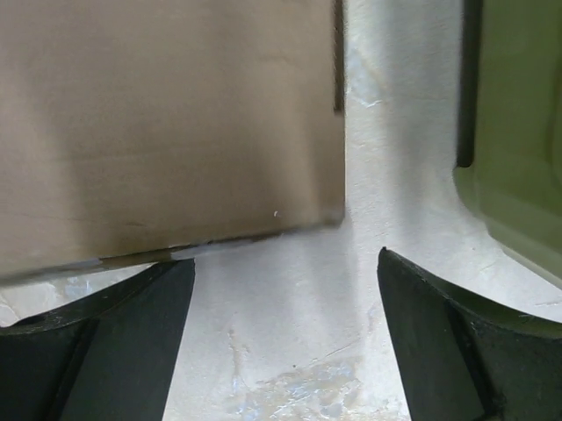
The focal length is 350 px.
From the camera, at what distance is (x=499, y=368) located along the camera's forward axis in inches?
2.53

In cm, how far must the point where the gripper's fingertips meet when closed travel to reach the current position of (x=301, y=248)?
2.4

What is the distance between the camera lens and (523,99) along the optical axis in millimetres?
120

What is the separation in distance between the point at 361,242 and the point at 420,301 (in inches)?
3.10

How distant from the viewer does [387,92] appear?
154mm

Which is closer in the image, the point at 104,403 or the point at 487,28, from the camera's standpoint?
the point at 104,403

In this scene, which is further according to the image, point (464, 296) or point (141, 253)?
point (141, 253)

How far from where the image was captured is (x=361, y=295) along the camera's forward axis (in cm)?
19.2

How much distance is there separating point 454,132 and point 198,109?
0.419 ft

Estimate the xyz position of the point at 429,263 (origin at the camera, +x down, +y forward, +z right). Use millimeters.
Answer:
(27, 197, 81)

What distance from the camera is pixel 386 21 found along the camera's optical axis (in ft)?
0.468

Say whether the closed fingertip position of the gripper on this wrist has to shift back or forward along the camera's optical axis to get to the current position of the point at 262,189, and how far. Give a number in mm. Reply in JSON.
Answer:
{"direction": "back", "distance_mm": 31}

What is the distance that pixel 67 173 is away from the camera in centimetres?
10.3

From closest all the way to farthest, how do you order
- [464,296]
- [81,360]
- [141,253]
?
[81,360] < [464,296] < [141,253]

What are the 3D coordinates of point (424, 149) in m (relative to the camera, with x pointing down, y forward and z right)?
(-0.033, 0.169, 0.067)

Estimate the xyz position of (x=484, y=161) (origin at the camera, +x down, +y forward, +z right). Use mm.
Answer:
(-23, 147, 84)

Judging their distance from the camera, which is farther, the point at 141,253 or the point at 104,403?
the point at 141,253

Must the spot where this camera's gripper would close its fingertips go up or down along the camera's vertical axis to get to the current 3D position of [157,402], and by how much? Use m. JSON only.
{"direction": "down", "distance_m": 0.041}

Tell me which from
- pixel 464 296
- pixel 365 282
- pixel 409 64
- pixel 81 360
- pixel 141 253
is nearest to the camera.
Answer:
pixel 81 360

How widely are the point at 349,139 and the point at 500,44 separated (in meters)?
0.066

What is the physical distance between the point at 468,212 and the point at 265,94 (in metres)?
0.139

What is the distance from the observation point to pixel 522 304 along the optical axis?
23.1cm

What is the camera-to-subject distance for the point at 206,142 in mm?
109

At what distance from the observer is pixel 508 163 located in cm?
13.3

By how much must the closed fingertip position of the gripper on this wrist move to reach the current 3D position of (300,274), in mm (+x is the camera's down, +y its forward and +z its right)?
(12, 28, 8)

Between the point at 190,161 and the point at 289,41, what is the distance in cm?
4.9

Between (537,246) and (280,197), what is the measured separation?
0.336ft
